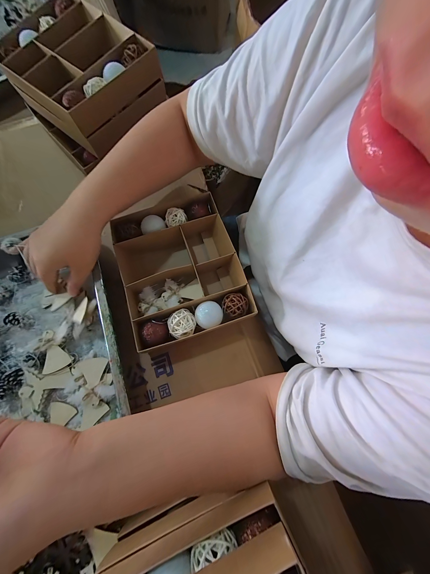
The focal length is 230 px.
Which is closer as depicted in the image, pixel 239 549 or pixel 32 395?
pixel 239 549

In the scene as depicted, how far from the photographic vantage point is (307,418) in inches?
7.75

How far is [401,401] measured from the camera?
0.154 m

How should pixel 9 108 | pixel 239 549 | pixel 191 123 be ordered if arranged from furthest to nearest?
pixel 9 108
pixel 191 123
pixel 239 549

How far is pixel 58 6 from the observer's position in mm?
345

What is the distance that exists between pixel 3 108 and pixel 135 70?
1.201 feet

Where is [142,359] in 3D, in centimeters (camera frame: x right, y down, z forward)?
(-10.2, 10.2, 32.1)

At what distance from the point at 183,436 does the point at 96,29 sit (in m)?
0.565

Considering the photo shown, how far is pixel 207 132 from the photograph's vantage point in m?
0.275

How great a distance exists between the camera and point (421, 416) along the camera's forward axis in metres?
0.142

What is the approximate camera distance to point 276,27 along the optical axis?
7.46 inches

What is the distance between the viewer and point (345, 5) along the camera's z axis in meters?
0.151

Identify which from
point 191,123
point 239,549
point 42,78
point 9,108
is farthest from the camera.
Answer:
point 9,108

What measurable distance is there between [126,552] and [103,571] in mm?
19

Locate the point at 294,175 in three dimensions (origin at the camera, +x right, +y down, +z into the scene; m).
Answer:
(0.083, -0.116, 0.236)

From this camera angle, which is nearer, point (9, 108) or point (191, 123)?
point (191, 123)

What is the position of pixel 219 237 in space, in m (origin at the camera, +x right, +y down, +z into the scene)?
(0.008, -0.080, 0.365)

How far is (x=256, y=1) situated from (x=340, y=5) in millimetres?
944

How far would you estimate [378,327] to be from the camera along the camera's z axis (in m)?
0.180

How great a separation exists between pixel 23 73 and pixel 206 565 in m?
0.591

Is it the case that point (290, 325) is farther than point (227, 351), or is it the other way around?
point (227, 351)

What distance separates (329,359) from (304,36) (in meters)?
0.264

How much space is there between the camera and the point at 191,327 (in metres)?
0.300
